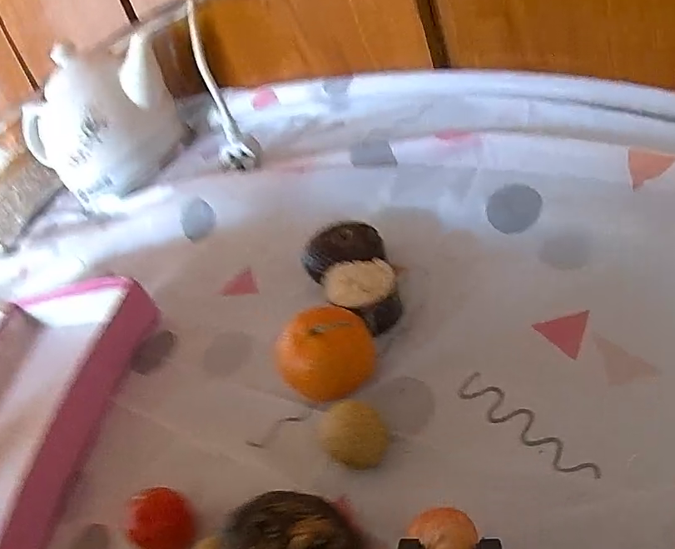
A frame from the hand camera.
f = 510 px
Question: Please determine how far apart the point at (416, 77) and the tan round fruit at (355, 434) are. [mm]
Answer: 320 mm

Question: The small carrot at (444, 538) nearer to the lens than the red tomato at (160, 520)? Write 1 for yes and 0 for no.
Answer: 1

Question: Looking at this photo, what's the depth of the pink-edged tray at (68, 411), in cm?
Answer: 24.7 cm

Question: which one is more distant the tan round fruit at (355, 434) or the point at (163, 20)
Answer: The point at (163, 20)

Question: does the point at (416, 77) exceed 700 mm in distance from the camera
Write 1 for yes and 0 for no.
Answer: 0

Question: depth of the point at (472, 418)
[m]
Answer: 0.192 m

